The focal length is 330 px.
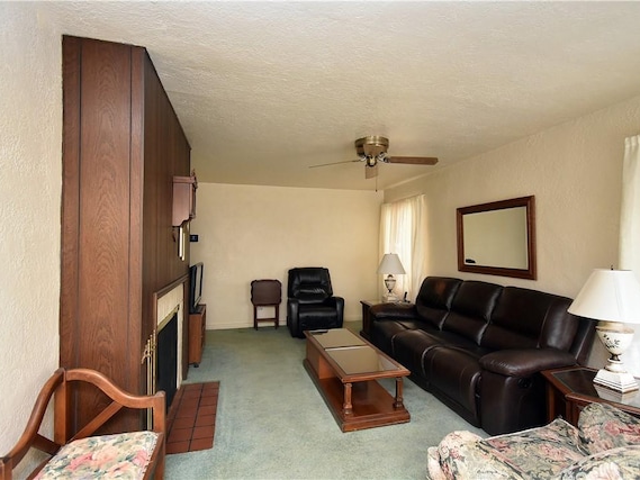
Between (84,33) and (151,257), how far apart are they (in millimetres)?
1147

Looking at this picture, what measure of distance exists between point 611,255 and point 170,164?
10.7 ft

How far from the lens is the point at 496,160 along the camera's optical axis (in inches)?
137

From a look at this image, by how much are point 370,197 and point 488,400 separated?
433 centimetres

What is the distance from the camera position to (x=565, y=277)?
109 inches

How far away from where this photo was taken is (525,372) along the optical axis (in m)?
2.19

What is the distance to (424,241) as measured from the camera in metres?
4.77

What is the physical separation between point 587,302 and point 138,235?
102 inches

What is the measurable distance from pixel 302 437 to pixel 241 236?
3.75 metres

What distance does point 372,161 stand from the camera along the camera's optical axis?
3165 mm

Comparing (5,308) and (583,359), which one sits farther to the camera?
(583,359)

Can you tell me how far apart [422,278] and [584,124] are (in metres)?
2.69

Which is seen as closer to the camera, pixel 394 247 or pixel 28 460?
pixel 28 460

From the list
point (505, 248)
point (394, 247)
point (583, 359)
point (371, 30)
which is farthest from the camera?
point (394, 247)

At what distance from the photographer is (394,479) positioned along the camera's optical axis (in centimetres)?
193

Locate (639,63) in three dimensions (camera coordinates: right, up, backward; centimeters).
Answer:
(176, 97, -183)

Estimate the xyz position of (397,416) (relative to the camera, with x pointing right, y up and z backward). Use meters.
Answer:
(0.59, -1.35, -2.54)

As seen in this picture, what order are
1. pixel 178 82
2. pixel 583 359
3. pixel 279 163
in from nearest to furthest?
pixel 178 82
pixel 583 359
pixel 279 163

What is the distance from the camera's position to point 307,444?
2260 millimetres

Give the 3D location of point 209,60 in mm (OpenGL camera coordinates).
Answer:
(-606, 989, -1819)

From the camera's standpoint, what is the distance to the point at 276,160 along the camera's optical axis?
3.95 m

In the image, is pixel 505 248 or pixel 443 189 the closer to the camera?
pixel 505 248

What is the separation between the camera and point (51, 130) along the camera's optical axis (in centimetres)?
152
